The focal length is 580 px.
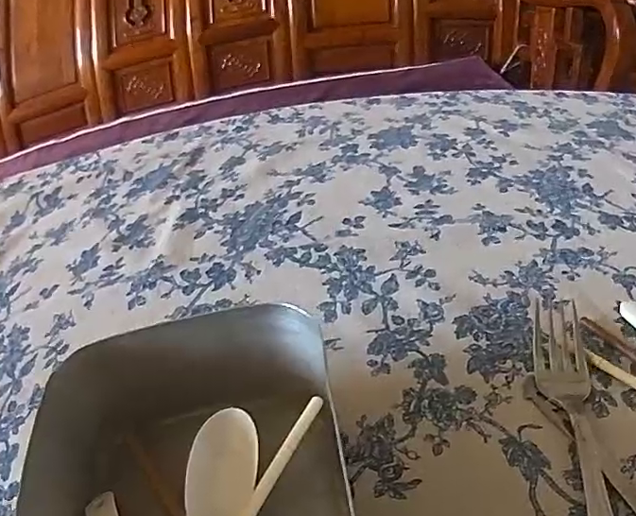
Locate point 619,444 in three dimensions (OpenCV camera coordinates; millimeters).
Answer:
(129, 78, 216)

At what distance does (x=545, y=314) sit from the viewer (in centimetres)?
30.1

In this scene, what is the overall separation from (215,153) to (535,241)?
1.111 feet

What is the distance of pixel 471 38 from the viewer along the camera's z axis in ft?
4.11

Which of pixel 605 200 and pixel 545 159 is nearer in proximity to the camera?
pixel 605 200

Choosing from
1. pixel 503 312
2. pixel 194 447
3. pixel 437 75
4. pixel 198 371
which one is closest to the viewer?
pixel 194 447

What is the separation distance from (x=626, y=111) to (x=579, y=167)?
22.8 cm

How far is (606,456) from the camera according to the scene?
0.693 feet

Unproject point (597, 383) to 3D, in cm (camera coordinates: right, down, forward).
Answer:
(13.4, 5.7, 25.1)

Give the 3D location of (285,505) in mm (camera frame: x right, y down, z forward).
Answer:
(-16, 97, 219)

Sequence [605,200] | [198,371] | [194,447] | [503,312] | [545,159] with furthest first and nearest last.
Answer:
1. [545,159]
2. [605,200]
3. [503,312]
4. [198,371]
5. [194,447]

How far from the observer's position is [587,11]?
0.84m

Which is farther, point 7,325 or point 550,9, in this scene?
point 550,9

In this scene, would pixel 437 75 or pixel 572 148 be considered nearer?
pixel 572 148

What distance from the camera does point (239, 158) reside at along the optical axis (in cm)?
55.9

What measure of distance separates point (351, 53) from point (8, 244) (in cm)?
93.8

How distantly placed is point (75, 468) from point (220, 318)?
0.295 ft

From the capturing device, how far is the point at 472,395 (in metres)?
0.26

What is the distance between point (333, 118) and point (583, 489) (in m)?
0.50

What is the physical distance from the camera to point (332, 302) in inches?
13.15

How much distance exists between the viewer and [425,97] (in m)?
0.67

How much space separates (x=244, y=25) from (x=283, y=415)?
1.16 m

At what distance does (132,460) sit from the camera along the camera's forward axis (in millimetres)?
251
